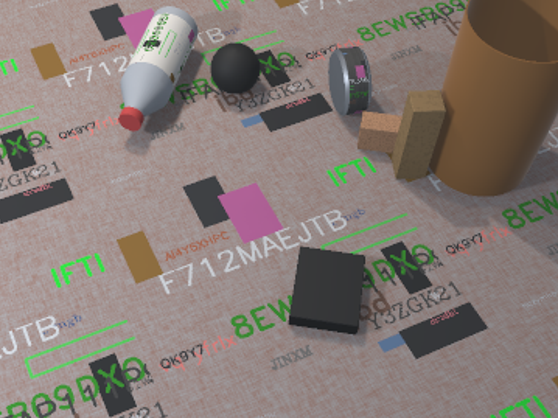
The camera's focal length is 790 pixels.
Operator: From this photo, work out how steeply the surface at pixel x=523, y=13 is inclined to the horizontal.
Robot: 90 deg
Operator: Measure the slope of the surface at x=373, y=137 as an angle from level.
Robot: 89 deg
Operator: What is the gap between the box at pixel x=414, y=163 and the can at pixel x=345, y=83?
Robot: 6.5 centimeters
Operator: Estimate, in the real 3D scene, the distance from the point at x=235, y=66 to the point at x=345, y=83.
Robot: 14.5 centimeters
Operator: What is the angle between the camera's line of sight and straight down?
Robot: 37 deg
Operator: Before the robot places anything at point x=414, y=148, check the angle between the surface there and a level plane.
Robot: 90 deg
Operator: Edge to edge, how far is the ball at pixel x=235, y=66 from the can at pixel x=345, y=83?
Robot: 9.1 centimeters
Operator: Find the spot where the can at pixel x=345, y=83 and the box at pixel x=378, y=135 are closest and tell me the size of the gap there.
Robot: 0.9 centimeters
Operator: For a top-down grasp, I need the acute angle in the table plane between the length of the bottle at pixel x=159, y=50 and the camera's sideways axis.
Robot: 76 deg
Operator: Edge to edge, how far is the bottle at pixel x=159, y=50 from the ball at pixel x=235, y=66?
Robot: 3.7 centimeters
